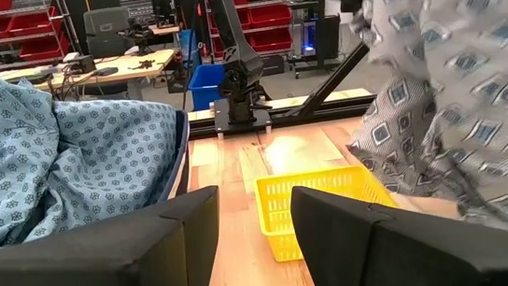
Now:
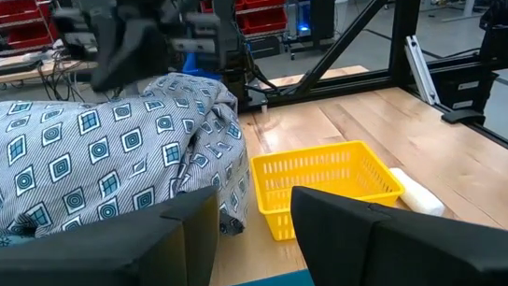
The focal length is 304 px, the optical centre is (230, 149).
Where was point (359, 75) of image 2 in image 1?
[362, 98]
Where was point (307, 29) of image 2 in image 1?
[312, 49]
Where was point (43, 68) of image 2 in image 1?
[53, 81]
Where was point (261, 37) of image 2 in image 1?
[266, 56]
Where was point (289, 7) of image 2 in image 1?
[295, 27]
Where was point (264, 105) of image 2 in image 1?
[268, 125]
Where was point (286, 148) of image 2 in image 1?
[289, 169]
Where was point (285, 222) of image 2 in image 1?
[287, 244]
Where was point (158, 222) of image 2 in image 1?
on the gripper
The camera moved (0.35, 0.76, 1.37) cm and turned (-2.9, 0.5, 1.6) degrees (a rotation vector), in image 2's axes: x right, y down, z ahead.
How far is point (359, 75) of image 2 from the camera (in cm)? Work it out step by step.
In image 1: (362, 98)
Lens distortion: small
Without the rotation = (362, 98) rotated by (2.9, -0.5, -1.6) degrees = (358, 79)
Disparity in y = 79 - 75 = 4 px, too small to triangulate
Estimated depth ≈ 70.3 cm
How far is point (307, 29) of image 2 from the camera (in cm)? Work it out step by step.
In image 1: (312, 49)
Lens distortion: small
Without the rotation = (312, 49) rotated by (2.9, -0.5, -1.6) degrees = (308, 30)
Disparity in x = 308 - 307 = 1 px, too small to triangulate
Estimated depth ≈ 357.3 cm
